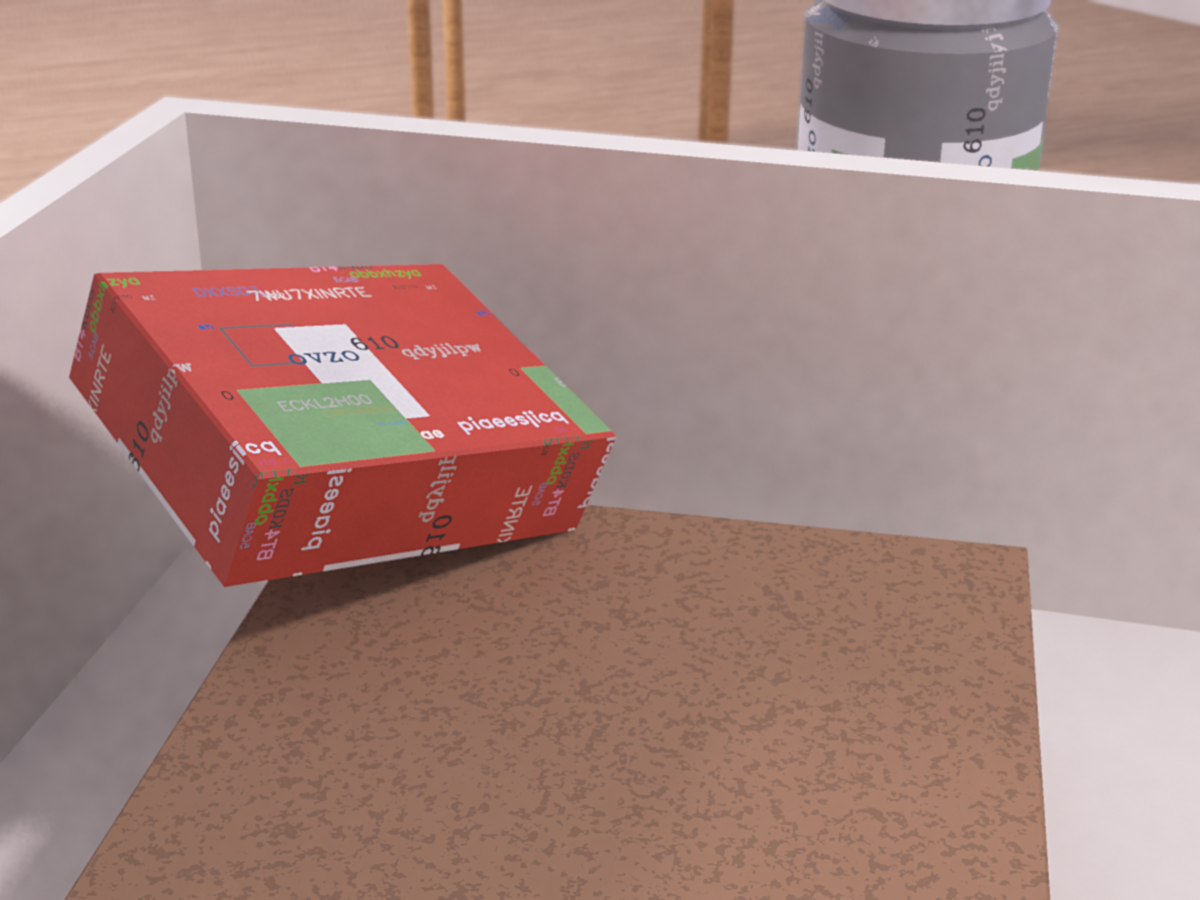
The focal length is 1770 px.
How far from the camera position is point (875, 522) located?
468 mm

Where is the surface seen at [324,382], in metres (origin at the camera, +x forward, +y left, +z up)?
(0.365, 0.057, 0.014)

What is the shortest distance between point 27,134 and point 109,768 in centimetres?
264.5

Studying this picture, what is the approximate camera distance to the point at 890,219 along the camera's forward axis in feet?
1.405

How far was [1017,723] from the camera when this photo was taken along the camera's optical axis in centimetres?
34.2

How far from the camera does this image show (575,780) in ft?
1.069

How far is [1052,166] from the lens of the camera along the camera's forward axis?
9.052ft

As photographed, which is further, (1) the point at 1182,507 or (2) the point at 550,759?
(1) the point at 1182,507

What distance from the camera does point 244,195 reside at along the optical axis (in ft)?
1.534

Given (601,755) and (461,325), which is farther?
(461,325)

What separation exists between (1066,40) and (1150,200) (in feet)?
10.409

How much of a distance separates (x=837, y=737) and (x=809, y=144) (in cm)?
22.2

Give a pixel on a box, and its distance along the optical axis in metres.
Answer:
(332, 414), 0.356 metres

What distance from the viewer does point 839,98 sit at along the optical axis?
0.489 meters

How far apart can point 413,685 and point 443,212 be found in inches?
5.93

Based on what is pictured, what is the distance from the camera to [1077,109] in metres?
3.017

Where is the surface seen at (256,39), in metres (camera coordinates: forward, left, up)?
(3.362, 0.654, 0.782)

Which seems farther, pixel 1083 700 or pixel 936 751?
pixel 1083 700
